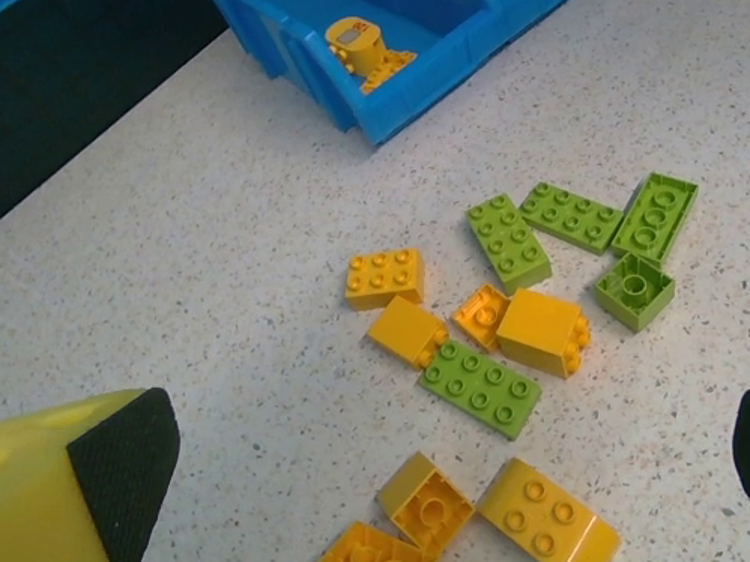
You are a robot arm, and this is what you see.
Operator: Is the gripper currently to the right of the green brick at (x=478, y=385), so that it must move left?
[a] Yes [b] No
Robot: b
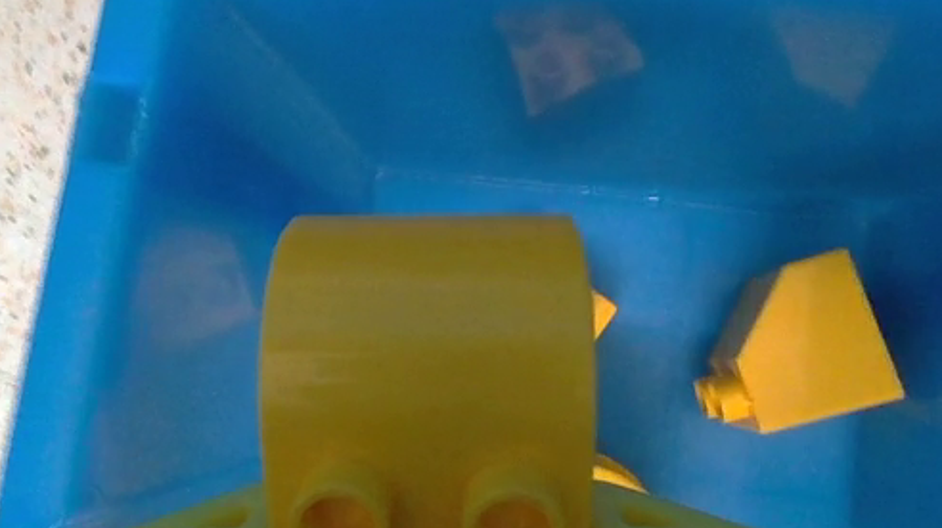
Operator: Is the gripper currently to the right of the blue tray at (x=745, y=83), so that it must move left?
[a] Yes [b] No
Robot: b
